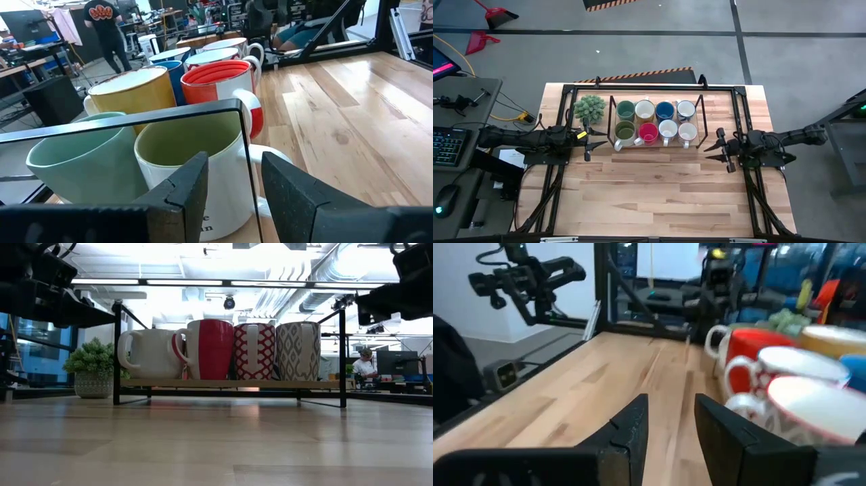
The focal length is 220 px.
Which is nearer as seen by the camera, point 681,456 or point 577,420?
point 681,456

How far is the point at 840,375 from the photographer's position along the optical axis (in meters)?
0.205

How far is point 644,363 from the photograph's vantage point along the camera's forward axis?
56.4 centimetres

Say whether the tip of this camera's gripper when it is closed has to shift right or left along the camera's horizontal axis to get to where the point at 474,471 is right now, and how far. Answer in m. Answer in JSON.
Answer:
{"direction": "left", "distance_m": 0.040}

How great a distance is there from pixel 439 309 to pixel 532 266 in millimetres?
3151

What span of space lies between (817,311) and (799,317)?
2.027m

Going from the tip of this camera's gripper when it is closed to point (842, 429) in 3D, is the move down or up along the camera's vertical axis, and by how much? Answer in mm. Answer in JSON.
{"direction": "down", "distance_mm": 21}

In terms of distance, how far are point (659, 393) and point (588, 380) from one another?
15.3 centimetres

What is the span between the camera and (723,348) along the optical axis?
0.378m

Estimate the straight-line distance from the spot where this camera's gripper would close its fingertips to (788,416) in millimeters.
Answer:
85

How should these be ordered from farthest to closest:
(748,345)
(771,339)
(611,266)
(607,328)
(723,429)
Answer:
(607,328)
(611,266)
(771,339)
(748,345)
(723,429)

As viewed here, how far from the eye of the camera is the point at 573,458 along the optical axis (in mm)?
35

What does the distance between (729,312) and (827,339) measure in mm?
241

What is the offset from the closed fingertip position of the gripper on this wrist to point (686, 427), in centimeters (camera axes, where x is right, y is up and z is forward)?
(4.2, -8.1, 24.2)

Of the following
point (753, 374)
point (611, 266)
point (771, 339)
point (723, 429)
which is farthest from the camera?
point (611, 266)

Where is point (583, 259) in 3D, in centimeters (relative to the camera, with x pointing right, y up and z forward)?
(-101.4, 152.9, 312.3)

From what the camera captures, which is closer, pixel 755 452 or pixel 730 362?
pixel 755 452

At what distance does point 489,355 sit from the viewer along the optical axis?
2532 millimetres

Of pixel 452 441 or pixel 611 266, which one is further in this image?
pixel 611 266

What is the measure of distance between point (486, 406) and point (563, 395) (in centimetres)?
11.8

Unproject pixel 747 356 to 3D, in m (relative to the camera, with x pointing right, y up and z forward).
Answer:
(0.123, 0.011, 0.288)

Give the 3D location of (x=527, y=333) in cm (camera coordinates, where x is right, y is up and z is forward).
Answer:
(-181.0, 46.5, 312.6)

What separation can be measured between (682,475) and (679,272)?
3.419 m

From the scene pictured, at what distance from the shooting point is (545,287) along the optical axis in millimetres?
766

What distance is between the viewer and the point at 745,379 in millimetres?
265

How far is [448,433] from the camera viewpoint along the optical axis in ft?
0.986

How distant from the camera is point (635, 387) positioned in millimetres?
454
